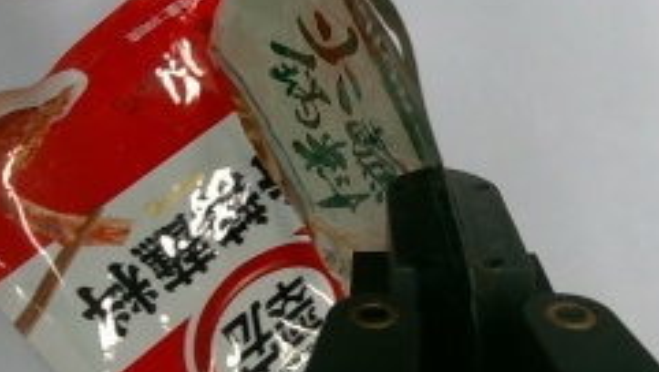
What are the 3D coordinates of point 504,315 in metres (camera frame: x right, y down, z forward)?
(0.023, 0.017, 0.075)

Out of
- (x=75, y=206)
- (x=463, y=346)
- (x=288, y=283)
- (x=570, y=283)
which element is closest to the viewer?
(x=463, y=346)

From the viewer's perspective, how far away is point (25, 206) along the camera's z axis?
0.241 metres

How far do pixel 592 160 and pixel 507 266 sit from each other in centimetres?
25.4

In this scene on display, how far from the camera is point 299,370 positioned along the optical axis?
0.860ft

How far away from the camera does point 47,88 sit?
0.254m

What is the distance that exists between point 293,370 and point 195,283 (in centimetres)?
5.7

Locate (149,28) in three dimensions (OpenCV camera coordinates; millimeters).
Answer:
(-74, -65, 254)

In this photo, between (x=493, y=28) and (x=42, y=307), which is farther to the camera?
(x=493, y=28)

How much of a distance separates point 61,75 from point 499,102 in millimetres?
200

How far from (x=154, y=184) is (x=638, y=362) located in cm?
21.8

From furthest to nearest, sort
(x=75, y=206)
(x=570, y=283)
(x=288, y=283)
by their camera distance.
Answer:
(x=570, y=283), (x=288, y=283), (x=75, y=206)

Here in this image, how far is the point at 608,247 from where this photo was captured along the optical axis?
11.74 inches

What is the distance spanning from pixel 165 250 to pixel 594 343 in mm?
215

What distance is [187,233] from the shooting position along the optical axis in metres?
0.255

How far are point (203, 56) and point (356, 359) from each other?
215 millimetres

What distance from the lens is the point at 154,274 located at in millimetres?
254

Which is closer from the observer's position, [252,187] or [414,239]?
[414,239]

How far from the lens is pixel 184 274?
25.7cm

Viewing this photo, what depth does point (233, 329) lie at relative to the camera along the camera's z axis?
0.261m

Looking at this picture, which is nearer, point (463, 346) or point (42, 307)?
point (463, 346)

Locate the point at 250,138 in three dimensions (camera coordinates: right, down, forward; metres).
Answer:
(-0.033, -0.020, 0.257)

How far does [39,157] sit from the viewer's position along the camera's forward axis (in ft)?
0.792
